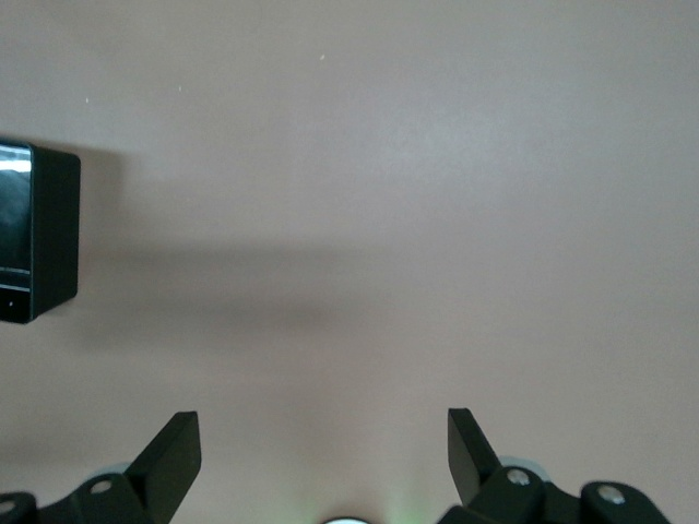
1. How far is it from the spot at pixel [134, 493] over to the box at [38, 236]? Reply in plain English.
roughly 577 millimetres
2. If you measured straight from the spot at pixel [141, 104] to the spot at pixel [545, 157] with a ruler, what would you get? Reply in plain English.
About 578 millimetres, straight-line.
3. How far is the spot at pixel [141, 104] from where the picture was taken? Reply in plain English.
Somewhere near 603 millimetres.
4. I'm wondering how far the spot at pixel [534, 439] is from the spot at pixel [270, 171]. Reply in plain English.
Close to 574 millimetres.
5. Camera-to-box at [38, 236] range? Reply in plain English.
548 millimetres, roughly.
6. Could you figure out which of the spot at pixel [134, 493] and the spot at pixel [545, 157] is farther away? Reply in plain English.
I think the spot at pixel [545, 157].
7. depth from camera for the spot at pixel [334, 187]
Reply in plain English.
It's 607 millimetres away.
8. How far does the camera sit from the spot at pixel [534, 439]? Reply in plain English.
Around 655 millimetres.
